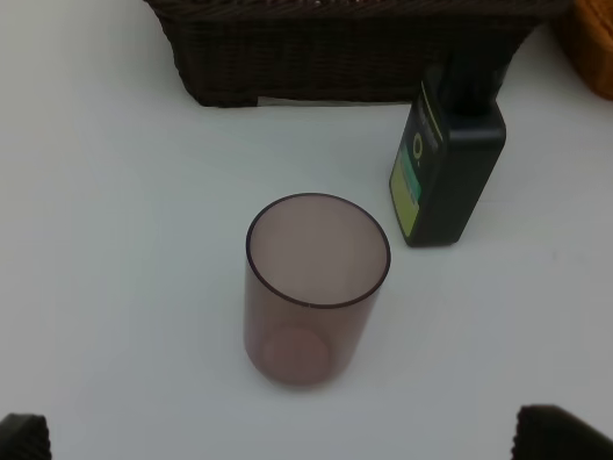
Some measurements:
Q1. From the camera's viewpoint, on which side of the dark green bottle at (453, 143) is the translucent mauve plastic cup located: right or left?
(A) right
(B) left
A1. (B)

Q2. If you cropped rows off the top of the photo one at a time, which of the dark green bottle at (453, 143) or the translucent mauve plastic cup would disappear first?
(A) the dark green bottle
(B) the translucent mauve plastic cup
A2. (A)

Q3. Would shifting the gripper to the left, as the camera sees it, shrink its sideways misalignment with the dark green bottle at (453, 143)?
(A) no
(B) yes
A3. (A)

